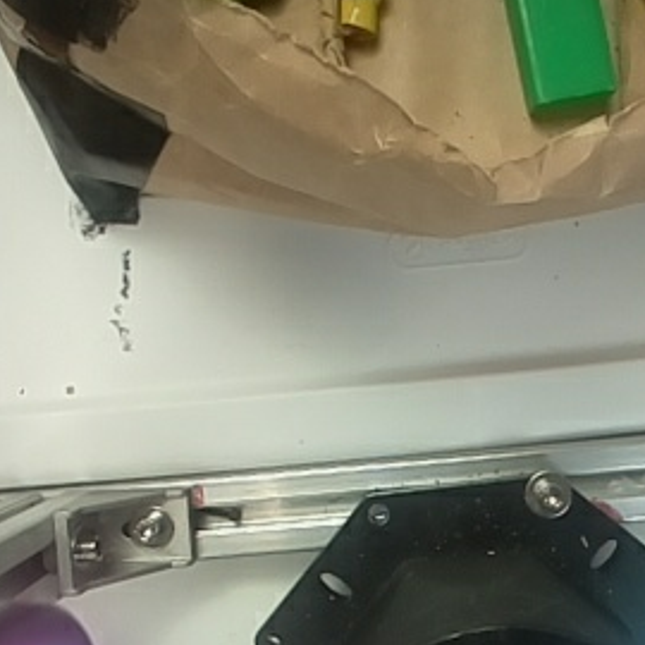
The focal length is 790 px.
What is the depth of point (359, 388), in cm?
29.5
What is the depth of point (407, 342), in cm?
29.3
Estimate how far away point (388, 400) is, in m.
0.294
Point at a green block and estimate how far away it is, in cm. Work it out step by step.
Location: (555, 5)
Opposite edges: (513, 30), (602, 11)
Size in the image = √((602 - 513)² + (30 - 11)²) = 91 px
Actual size ≈ 3.2 cm
Depth = focal length · actual size / size in the image = 790 · 3.2 / 91 = 27.8 cm
